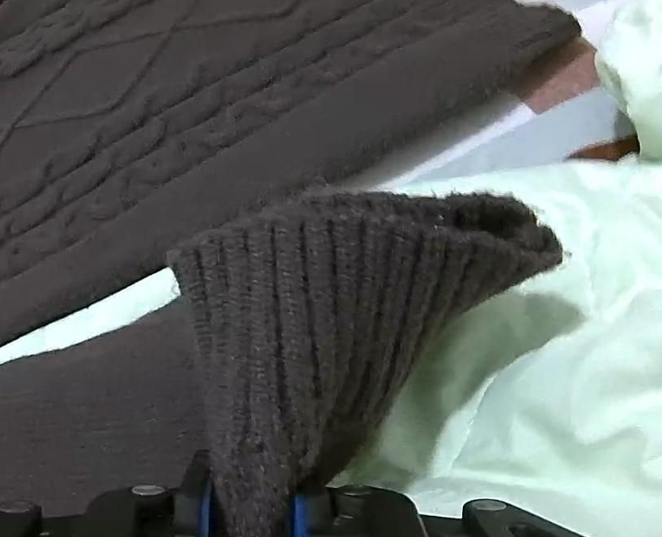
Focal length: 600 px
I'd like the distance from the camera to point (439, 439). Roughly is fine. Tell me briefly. Measured from the camera, point (439, 439) is 160 mm away.
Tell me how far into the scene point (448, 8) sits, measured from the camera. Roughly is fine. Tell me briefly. The camera is separated from point (448, 8) by 313 mm.
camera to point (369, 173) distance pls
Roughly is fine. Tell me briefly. Point (369, 173) is at a depth of 268 mm.
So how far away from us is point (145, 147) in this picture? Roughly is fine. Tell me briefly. From where the picture was taken, point (145, 147) is about 292 mm away.
